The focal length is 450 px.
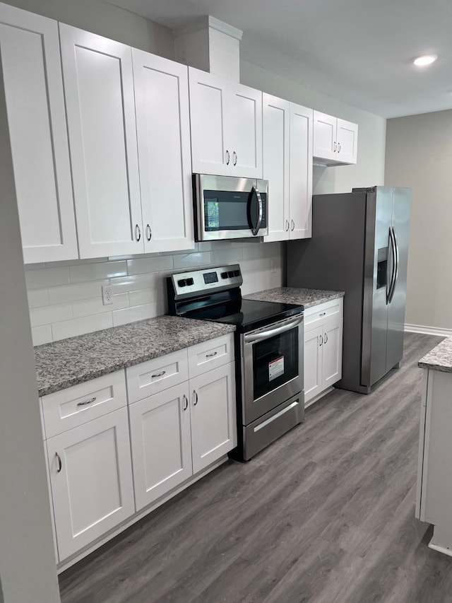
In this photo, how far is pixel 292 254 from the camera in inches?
163

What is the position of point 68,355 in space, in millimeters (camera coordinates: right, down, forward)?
(-752, 257, 2131)

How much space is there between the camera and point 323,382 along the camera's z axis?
3.75 meters

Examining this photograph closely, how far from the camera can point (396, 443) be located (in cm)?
308

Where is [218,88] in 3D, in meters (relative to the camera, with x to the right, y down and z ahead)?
(-0.05, -1.31, 2.75)

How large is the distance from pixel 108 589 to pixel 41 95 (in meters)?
2.12

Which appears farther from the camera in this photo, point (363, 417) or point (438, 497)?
point (363, 417)

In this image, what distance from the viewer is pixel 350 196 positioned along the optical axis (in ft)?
12.1

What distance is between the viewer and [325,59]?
138 inches

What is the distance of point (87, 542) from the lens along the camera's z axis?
1989mm

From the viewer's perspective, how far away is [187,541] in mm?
2178

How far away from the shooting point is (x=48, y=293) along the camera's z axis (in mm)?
2312

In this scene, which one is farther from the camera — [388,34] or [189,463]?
[388,34]

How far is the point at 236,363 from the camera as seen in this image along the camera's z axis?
2.74 metres

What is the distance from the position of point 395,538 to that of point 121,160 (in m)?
2.30

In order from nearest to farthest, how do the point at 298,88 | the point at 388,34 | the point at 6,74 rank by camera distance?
the point at 6,74, the point at 388,34, the point at 298,88

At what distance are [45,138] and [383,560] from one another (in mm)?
2397

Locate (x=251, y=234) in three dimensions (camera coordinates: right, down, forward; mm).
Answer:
(174, -467, 3098)

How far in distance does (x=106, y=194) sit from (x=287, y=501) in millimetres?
1907

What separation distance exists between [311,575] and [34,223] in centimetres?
195

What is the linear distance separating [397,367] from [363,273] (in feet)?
4.50

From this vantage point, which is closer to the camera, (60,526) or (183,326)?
(60,526)

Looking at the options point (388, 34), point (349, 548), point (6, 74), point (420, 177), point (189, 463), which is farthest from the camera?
point (420, 177)
